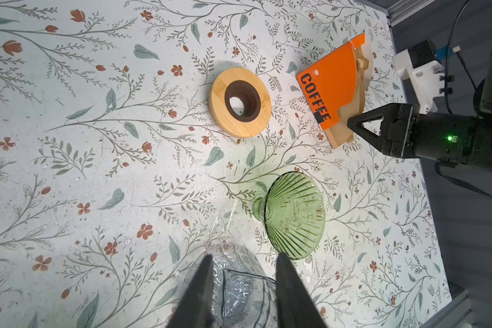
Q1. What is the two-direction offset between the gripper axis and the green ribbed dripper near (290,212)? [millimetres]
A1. 68 millimetres to the right; 147 millimetres down

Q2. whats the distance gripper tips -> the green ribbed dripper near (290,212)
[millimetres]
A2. 242 millimetres

